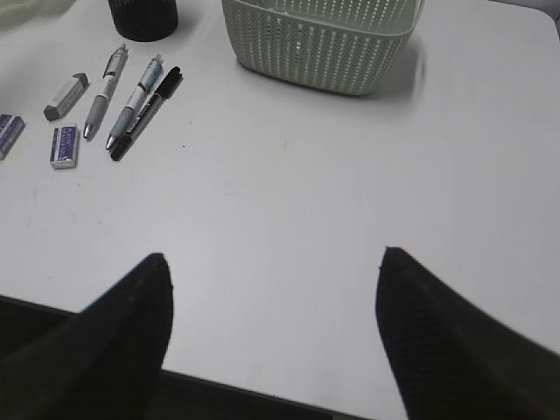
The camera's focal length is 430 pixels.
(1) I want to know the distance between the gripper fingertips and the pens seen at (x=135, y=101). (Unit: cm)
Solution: That's about 38.3 centimetres.
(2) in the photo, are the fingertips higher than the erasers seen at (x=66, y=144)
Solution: No.
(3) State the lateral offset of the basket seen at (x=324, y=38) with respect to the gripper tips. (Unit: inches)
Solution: Roughly 2.1 inches right.
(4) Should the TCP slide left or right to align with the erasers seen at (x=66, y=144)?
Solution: Pretty sure it's left.
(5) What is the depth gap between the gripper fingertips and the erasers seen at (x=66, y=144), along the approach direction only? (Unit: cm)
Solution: Around 29.9 centimetres forward.
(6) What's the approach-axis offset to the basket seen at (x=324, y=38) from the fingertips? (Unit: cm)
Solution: Looks like 34.6 centimetres.
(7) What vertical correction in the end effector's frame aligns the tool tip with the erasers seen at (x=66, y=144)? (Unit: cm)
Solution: The gripper should go 5.4 centimetres down.
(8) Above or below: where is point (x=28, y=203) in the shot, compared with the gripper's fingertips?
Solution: In the shot, point (x=28, y=203) is above the gripper's fingertips.
